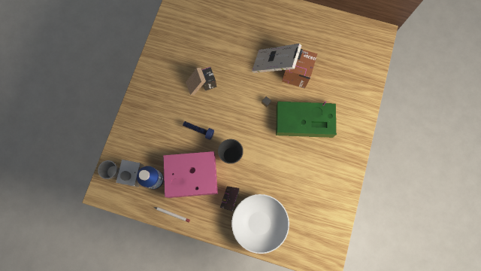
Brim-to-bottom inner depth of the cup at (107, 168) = 5.8 centimetres
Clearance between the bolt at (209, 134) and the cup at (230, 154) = 5.6 centimetres
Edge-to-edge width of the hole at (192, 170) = 2.1 centimetres
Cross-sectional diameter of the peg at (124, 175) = 3.1 centimetres
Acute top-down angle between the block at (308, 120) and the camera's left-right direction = 2 degrees
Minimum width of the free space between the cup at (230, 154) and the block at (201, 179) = 1.6 centimetres
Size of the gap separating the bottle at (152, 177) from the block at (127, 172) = 1.2 centimetres
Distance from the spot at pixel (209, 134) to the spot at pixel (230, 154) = 10.2 centimetres
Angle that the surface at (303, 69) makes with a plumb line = 90 degrees
